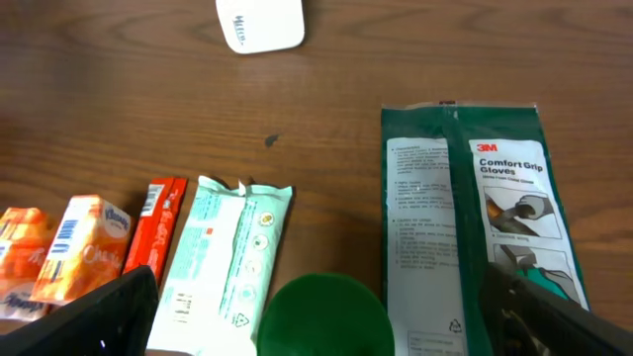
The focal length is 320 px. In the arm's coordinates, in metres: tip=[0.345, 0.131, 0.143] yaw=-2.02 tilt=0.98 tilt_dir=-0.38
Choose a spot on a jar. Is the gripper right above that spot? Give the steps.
Jar: pixel (326, 321)
Where the gripper would land: (328, 322)
Error right in the image ≈ -0.001 m
Error up in the image ≈ 0.000 m
Image right, in the arm's axes = (cos(yaw), sin(yaw)) = (cos(-2.02), sin(-2.02)) = (-0.434, -0.901)
Image up, in the arm's axes = (-sin(yaw), cos(yaw)) = (0.901, -0.434)
Move = error right × image right + error up × image up = -0.001 × (-0.434, -0.901) + 0.000 × (0.901, -0.434) = (0.000, 0.001) m
Target = tip + move = (0.345, 0.131) + (0.000, 0.001) = (0.345, 0.132) m
Length of the move = √(0.000² + 0.001²) = 0.001 m
Lined up (within 0.02 m)? 0.001 < 0.02, so yes
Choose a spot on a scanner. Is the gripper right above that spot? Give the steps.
Scanner: pixel (259, 25)
Where the gripper would land: (328, 322)
Error right in the image ≈ -0.070 m
Error up in the image ≈ 0.296 m
Image right, in the arm's axes = (cos(yaw), sin(yaw)) = (cos(-2.02), sin(-2.02)) = (-0.434, -0.901)
Image up, in the arm's axes = (-sin(yaw), cos(yaw)) = (0.901, -0.434)
Move = error right × image right + error up × image up = -0.070 × (-0.434, -0.901) + 0.296 × (0.901, -0.434) = (0.297, -0.065) m
Target = tip + move = (0.345, 0.131) + (0.297, -0.065) = (0.642, 0.066) m
Length of the move = √(0.297² + (-0.065)²) = 0.304 m
Lined up (within 0.02 m)? 0.304 ≥ 0.02, so no
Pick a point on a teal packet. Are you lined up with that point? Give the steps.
Teal packet: pixel (223, 261)
Where the gripper would land: (328, 322)
Error right in the image ≈ -0.081 m
Error up in the image ≈ 0.048 m
Image right, in the arm's axes = (cos(yaw), sin(yaw)) = (cos(-2.02), sin(-2.02)) = (-0.434, -0.901)
Image up, in the arm's axes = (-sin(yaw), cos(yaw)) = (0.901, -0.434)
Move = error right × image right + error up × image up = -0.081 × (-0.434, -0.901) + 0.048 × (0.901, -0.434) = (0.078, 0.052) m
Target = tip + move = (0.345, 0.131) + (0.078, 0.052) = (0.423, 0.183) m
Length of the move = √(0.078² + 0.052²) = 0.094 m
Lined up (within 0.02 m)? 0.094 ≥ 0.02, so no
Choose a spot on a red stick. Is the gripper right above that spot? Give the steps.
Red stick: pixel (159, 232)
Where the gripper would land: (328, 322)
Error right in the image ≈ -0.144 m
Error up in the image ≈ 0.077 m
Image right, in the arm's axes = (cos(yaw), sin(yaw)) = (cos(-2.02), sin(-2.02)) = (-0.434, -0.901)
Image up, in the arm's axes = (-sin(yaw), cos(yaw)) = (0.901, -0.434)
Move = error right × image right + error up × image up = -0.144 × (-0.434, -0.901) + 0.077 × (0.901, -0.434) = (0.132, 0.096) m
Target = tip + move = (0.345, 0.131) + (0.132, 0.096) = (0.477, 0.227) m
Length of the move = √(0.132² + 0.096²) = 0.163 m
Lined up (within 0.02 m)? 0.163 ≥ 0.02, so no
